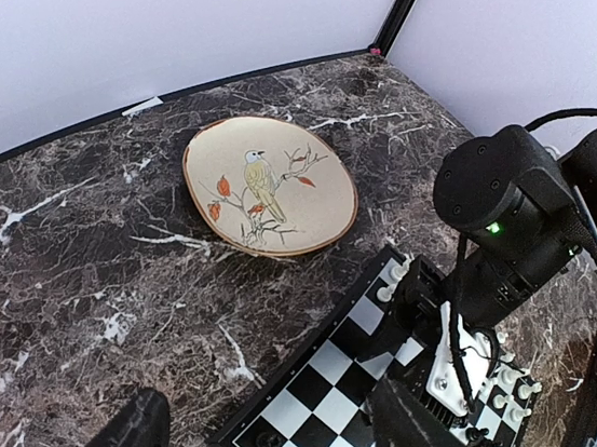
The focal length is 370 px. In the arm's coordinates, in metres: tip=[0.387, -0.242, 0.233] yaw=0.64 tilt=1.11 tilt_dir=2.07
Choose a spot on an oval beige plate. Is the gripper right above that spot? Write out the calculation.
Oval beige plate: pixel (273, 190)
Going straight down, the gripper lands at: (201, 438)
Error right in the picture ≈ 0.061 m
Error up in the picture ≈ 0.259 m
Picture right, in the arm's axes = (cos(yaw), sin(yaw)) = (cos(0.64), sin(0.64)) = (0.802, 0.597)
Picture up, in the arm's axes = (-sin(yaw), cos(yaw)) = (-0.597, 0.802)
Move = error right * picture right + error up * picture up = 0.061 * (0.802, 0.597) + 0.259 * (-0.597, 0.802) = (-0.106, 0.244) m
New position = tip + move = (0.387, -0.242) + (-0.106, 0.244) = (0.281, 0.002) m
Length of the move = sqrt((-0.106)^2 + 0.244^2) = 0.266 m
Lined up (within 0.02 m)? 0.266 >= 0.02, so no
